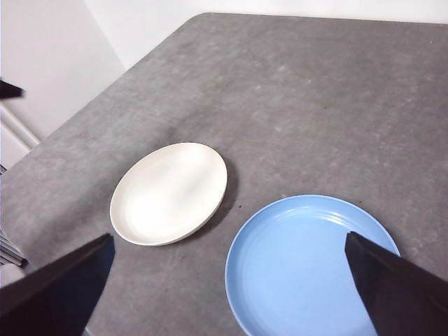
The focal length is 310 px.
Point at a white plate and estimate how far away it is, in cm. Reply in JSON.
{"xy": [170, 192], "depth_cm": 53.1}
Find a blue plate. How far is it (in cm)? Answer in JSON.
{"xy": [290, 285], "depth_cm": 37.6}
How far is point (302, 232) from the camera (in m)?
0.413
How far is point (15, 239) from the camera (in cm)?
56.8
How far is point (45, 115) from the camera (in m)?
1.370
